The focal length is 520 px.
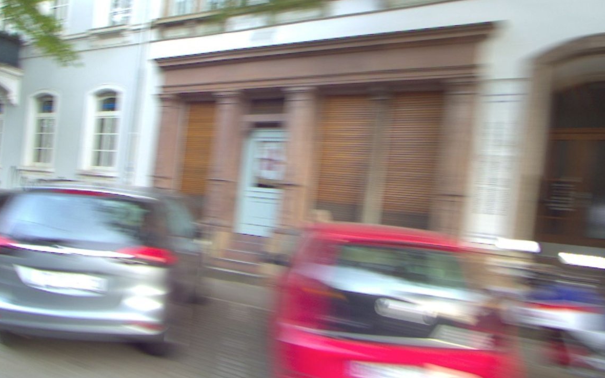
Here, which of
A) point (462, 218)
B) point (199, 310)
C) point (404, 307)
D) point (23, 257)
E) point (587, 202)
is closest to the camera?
point (404, 307)

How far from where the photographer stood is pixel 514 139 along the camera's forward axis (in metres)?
8.61

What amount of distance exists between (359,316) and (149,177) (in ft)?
32.4

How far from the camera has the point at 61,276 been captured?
423 cm

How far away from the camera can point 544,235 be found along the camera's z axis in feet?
31.7

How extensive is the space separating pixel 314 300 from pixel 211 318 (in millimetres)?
3805

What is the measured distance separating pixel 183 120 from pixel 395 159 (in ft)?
17.5

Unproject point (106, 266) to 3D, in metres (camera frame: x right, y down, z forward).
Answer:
(-1.70, 0.64, 4.32)

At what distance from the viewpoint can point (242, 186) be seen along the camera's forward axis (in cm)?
1152

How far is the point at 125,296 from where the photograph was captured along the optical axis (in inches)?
171

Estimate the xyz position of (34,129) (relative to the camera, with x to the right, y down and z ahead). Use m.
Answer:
(-7.96, -1.71, 15.00)

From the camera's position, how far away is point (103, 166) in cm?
1350

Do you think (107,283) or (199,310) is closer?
(107,283)

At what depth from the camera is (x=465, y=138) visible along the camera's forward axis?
348 inches

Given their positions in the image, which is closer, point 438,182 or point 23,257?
point 23,257

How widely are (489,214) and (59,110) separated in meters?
11.6

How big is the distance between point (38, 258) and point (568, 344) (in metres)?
4.87

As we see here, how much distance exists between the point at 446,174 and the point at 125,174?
7.85m

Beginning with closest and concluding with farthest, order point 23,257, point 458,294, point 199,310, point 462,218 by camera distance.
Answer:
point 458,294, point 23,257, point 199,310, point 462,218

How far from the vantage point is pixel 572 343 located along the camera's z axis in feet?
16.4

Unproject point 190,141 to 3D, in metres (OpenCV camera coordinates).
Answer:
(-2.67, -1.08, 12.27)

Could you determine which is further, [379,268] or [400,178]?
[400,178]

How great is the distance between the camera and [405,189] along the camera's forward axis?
9656 millimetres
